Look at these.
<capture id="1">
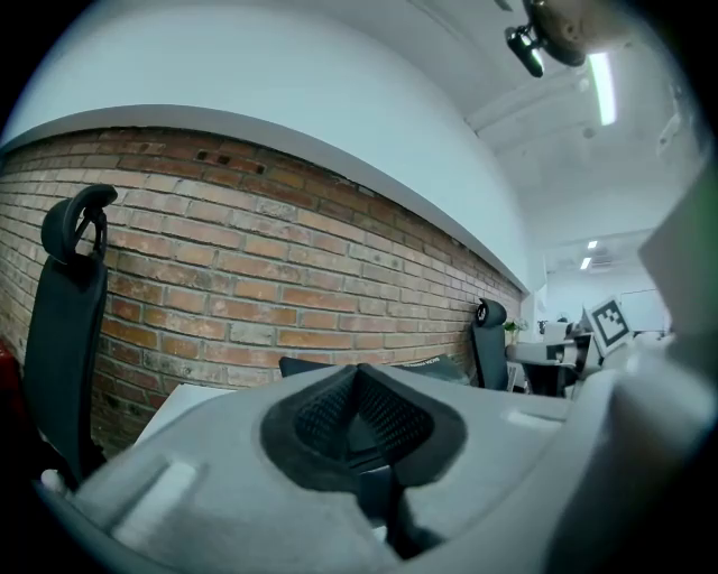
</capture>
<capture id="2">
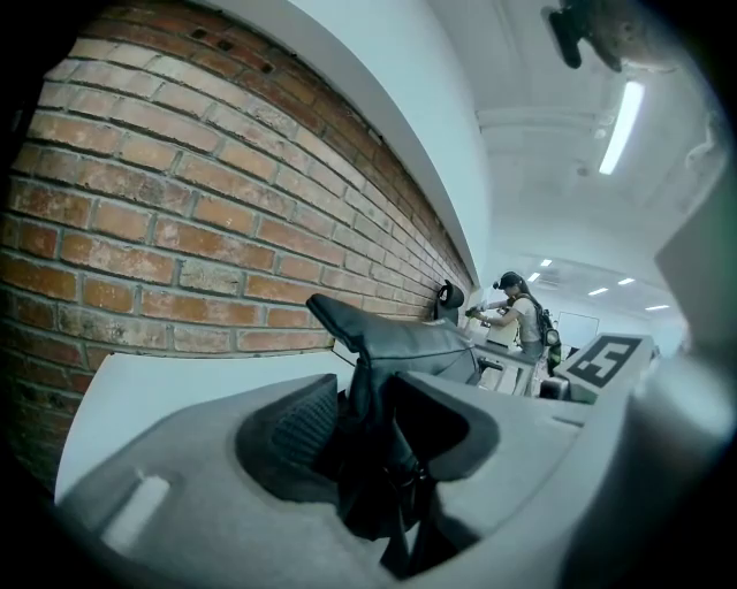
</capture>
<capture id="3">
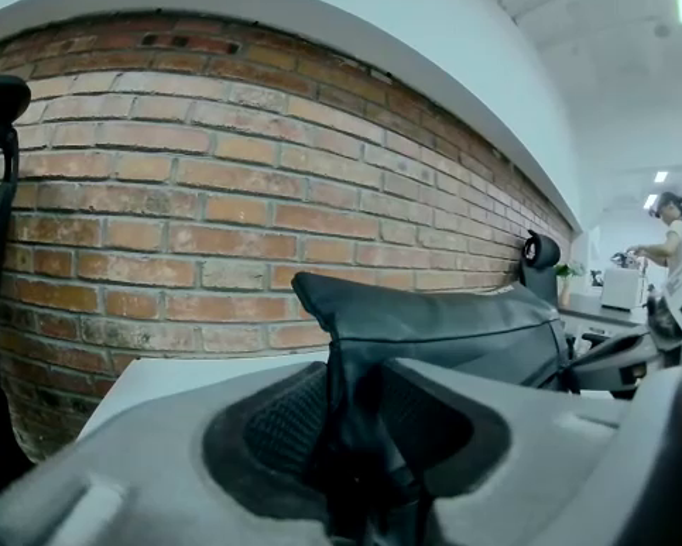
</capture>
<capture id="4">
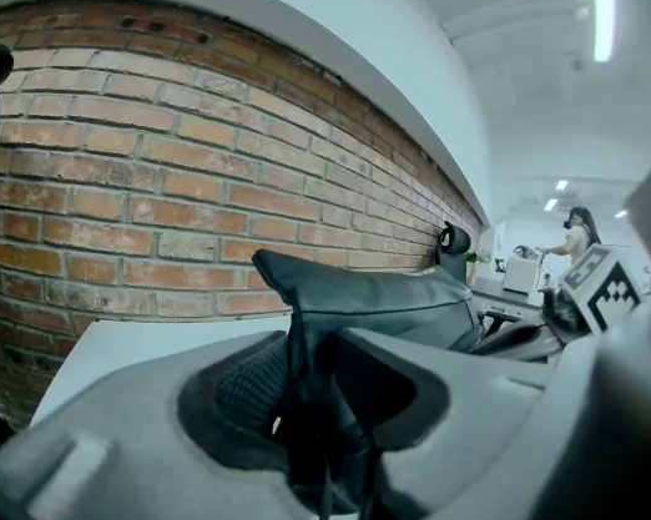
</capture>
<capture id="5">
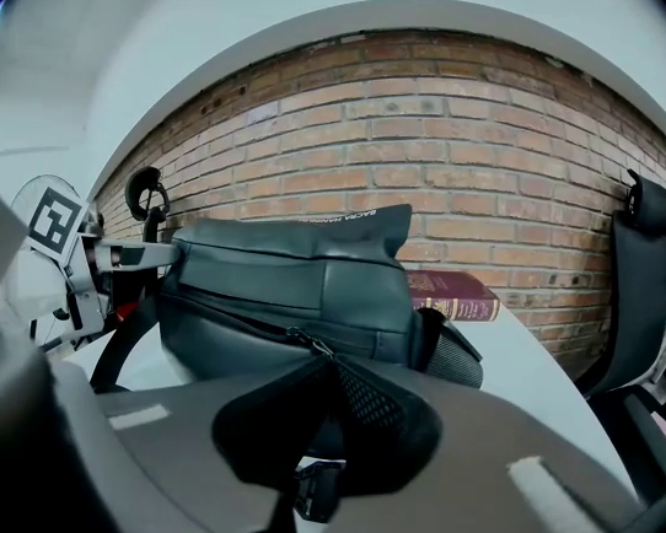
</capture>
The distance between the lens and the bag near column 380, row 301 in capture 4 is 5.3 inches.
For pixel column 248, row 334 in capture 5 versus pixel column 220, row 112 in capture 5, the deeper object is pixel column 220, row 112 in capture 5.
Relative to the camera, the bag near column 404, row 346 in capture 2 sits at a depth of 4.7 inches.
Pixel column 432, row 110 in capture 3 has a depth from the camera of 20.0 inches.
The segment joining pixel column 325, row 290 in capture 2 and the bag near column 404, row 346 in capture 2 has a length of 14.2 inches.
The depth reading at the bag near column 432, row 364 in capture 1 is 10.6 inches.
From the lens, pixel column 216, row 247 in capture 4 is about 13.3 inches away.
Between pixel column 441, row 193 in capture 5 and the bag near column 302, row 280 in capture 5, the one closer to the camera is the bag near column 302, row 280 in capture 5.
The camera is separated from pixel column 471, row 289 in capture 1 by 37.4 inches.
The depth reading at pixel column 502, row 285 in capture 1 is 51.7 inches.
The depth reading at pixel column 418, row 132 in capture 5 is 13.6 inches.
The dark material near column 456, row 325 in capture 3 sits 5.0 inches from the camera.
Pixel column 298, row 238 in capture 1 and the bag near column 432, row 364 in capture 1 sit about 17.7 inches from each other.
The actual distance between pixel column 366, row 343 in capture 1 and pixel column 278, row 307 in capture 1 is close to 11.9 inches.
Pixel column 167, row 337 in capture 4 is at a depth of 10.4 inches.
